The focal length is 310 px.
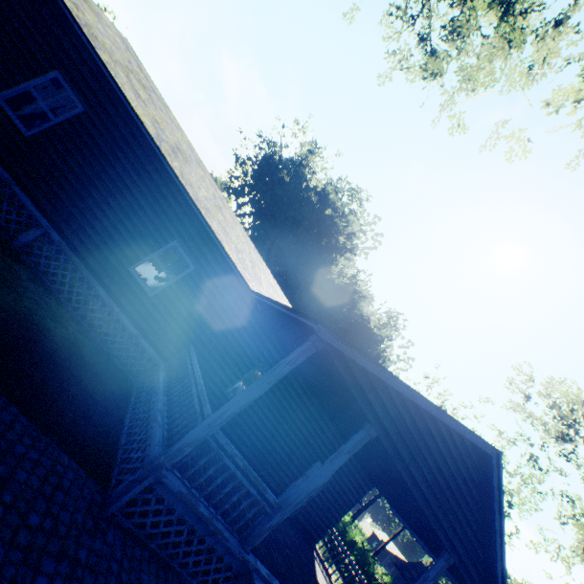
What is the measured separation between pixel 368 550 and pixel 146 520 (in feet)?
79.6

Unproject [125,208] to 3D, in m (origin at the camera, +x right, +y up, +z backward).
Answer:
(-4.76, 2.40, -8.69)

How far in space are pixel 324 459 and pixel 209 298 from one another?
26.4 ft

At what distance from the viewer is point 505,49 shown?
30.7 feet

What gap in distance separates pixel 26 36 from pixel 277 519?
41.0 ft

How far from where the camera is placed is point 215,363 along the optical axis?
33.5 feet

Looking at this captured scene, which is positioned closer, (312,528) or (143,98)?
(143,98)

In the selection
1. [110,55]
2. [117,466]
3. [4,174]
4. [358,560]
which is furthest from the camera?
[358,560]

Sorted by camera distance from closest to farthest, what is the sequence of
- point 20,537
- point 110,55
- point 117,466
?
point 20,537 < point 117,466 < point 110,55

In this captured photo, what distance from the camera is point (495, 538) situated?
26.0ft

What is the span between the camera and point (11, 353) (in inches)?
205

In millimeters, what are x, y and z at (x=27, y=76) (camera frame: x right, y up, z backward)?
(-6611, 5386, -7546)

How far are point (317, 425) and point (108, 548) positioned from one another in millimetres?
8604

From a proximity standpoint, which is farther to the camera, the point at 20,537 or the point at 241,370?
the point at 241,370

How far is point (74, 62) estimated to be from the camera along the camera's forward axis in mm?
7864

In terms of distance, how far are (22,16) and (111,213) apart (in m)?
4.89

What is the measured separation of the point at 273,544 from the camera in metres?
7.97

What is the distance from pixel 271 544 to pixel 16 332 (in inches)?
302

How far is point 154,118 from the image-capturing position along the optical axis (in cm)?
905

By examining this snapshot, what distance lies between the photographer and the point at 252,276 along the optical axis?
405 inches

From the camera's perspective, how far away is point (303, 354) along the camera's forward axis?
577 centimetres

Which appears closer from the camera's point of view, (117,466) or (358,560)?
(117,466)

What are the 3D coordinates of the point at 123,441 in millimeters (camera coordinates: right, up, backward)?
(-3620, -3219, -6517)
